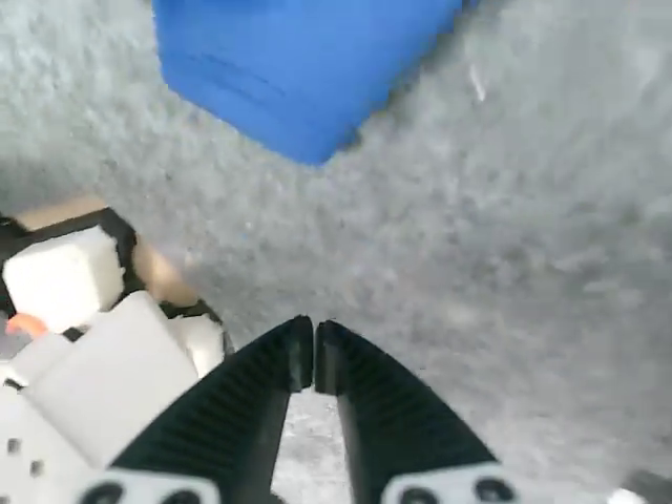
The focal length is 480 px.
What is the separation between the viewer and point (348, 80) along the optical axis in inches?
4.48

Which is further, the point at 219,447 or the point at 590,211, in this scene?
the point at 590,211

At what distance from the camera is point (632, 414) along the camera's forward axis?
15.2cm

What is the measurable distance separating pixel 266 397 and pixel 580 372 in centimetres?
10.5

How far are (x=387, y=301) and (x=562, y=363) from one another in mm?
57

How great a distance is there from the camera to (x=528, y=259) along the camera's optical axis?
0.14 metres

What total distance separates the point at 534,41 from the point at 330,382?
0.09 metres

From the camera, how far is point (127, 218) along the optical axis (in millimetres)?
186

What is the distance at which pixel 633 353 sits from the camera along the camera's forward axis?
14.0 centimetres

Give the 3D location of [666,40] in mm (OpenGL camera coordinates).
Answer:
(69, 43, -97)

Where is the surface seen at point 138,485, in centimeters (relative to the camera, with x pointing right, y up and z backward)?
(-2.9, -3.6, -7.2)

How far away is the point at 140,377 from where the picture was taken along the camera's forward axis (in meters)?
0.18

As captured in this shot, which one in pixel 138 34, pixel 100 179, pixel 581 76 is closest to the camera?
pixel 581 76

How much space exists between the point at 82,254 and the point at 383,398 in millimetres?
143

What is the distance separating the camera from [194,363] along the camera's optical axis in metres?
0.20

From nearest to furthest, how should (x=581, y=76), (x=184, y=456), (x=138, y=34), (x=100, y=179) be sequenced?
(x=184, y=456) < (x=581, y=76) < (x=138, y=34) < (x=100, y=179)

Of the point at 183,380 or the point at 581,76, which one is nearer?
the point at 581,76

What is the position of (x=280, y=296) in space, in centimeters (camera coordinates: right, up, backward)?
(-1.9, -1.9, -17.9)

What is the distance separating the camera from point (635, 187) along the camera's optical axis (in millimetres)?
115

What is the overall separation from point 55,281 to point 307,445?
0.449ft

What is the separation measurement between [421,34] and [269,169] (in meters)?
0.06

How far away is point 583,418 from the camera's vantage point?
160 millimetres
